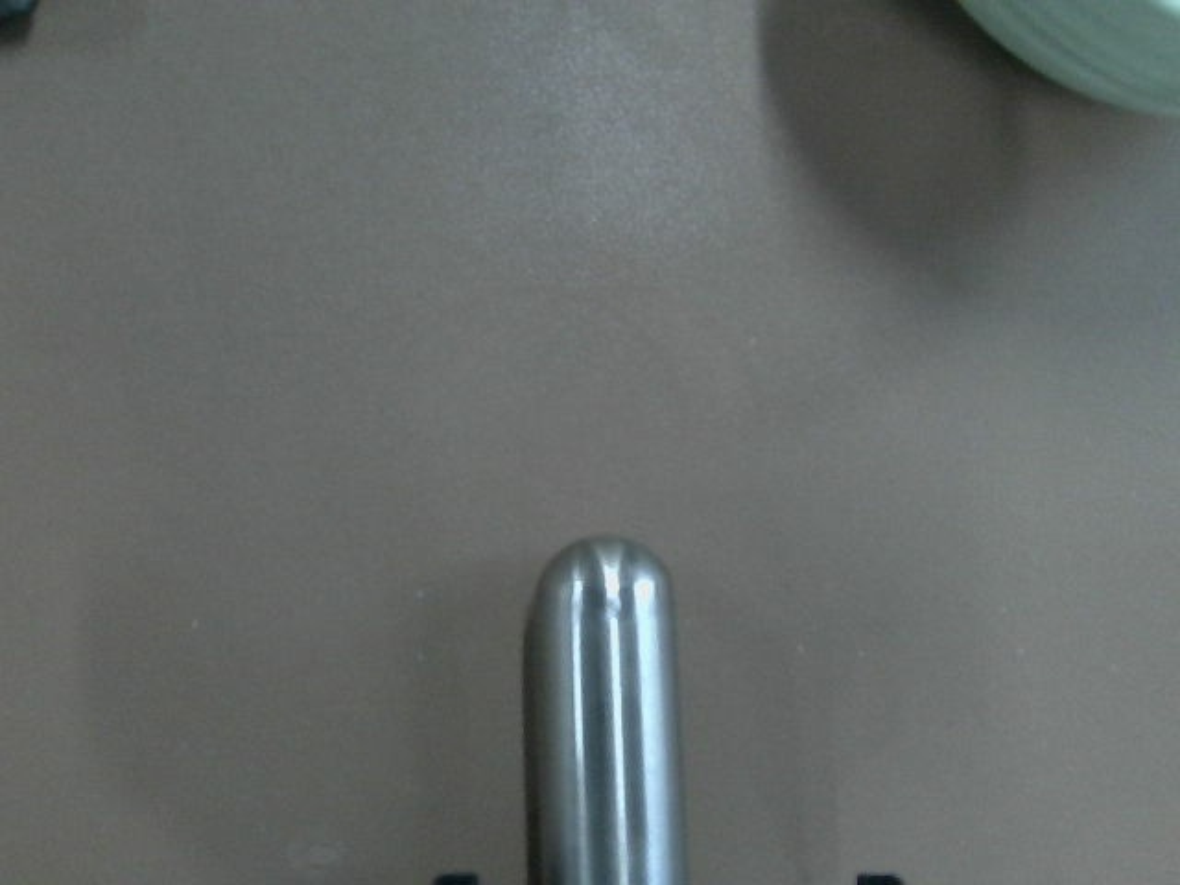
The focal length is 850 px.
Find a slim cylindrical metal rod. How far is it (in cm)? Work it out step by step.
Position in the image: (600, 644)
Opposite edges: (527, 714), (676, 710)
Size in the image = √((676 − 527)² + (714 − 710)²) = 149 px
Physical size ≈ 2.7 cm
Distance = focal length × physical size ÷ size in the image = 850 × 2.7 ÷ 149 = 15.4 cm
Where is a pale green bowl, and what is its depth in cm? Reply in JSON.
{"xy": [1112, 50], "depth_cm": 13.7}
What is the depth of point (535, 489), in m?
0.16
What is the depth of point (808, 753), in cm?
16.4
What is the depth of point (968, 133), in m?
0.17
